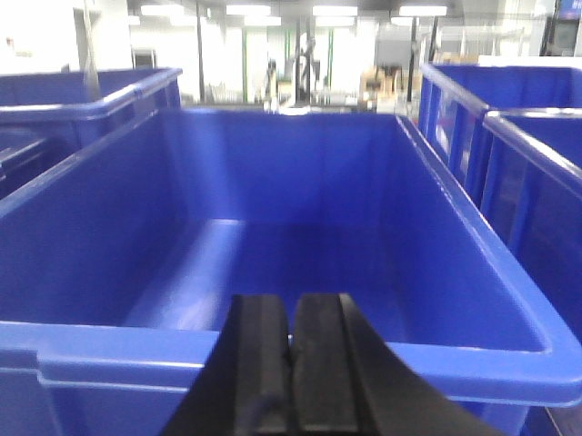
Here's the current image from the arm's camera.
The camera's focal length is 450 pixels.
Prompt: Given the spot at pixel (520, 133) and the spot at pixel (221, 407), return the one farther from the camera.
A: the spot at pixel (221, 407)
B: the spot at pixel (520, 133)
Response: B

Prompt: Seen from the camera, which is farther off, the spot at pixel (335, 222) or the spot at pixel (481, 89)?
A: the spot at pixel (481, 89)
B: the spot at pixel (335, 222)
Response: A

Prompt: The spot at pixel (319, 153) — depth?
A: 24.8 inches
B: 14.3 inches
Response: A

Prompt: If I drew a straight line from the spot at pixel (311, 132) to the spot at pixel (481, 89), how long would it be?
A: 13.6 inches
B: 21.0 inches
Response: B

